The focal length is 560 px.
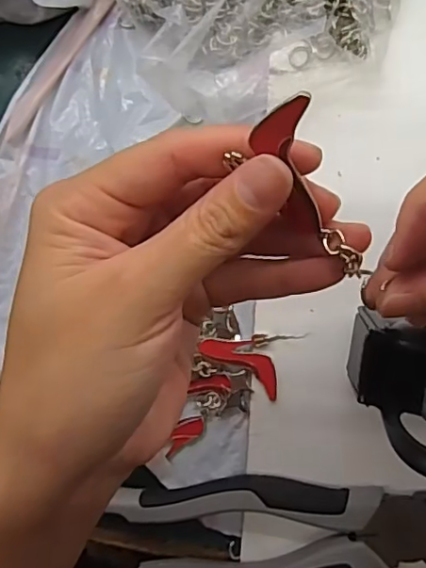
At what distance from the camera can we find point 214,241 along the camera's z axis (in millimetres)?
159

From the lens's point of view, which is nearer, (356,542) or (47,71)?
(356,542)

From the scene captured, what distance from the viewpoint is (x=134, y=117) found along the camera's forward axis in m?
0.311

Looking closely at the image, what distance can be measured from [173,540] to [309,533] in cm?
7.3

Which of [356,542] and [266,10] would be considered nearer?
[356,542]

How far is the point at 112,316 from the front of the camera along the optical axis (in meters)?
0.155

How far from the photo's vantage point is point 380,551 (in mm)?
260

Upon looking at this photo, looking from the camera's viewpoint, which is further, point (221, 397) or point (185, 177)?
point (221, 397)

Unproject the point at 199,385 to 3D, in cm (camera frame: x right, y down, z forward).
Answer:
(-0.6, 5.2, 29.8)

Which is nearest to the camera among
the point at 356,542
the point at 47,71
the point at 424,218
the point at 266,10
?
the point at 424,218

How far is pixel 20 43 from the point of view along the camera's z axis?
340 millimetres

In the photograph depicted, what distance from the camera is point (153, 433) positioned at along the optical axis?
19.0 cm

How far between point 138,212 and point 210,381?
0.145 m

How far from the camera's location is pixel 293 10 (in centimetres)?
28.6

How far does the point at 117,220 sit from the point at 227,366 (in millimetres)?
144

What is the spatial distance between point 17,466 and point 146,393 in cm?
4.1

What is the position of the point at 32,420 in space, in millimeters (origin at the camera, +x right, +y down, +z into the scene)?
(-48, 36, 159)

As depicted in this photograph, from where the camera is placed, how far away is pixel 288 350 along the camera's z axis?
29.0 centimetres

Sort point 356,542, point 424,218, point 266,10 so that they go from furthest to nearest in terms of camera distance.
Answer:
1. point 266,10
2. point 356,542
3. point 424,218

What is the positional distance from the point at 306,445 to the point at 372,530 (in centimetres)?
4.9

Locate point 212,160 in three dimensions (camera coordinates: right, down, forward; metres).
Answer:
(0.000, -0.037, 0.164)

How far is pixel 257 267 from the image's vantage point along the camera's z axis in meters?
0.191

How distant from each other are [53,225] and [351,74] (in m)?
0.191
